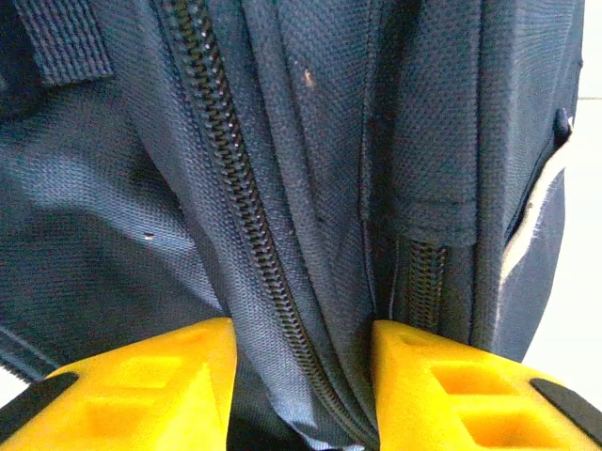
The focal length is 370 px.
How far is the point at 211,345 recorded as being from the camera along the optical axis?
0.247 feet

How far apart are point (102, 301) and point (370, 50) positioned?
95mm

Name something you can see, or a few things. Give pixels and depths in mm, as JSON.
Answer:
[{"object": "black zipper track", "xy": [235, 207], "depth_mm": 71}]

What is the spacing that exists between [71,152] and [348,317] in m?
0.076

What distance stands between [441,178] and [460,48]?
22 millimetres

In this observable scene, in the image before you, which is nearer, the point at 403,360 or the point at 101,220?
the point at 403,360

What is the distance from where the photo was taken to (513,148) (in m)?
0.066

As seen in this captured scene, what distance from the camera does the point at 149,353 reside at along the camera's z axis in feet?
0.234

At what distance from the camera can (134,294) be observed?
0.348 feet

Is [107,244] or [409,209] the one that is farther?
[107,244]

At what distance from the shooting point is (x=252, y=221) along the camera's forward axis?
0.072 m

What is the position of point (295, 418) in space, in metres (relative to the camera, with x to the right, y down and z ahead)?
(-0.001, 0.060, 0.113)

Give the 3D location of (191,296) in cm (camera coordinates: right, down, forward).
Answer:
(-3.2, 2.1, 10.8)

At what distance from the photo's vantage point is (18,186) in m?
0.083

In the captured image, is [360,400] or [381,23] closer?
[381,23]

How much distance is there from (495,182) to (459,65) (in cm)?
2.2

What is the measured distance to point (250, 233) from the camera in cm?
7.3

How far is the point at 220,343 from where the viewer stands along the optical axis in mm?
79
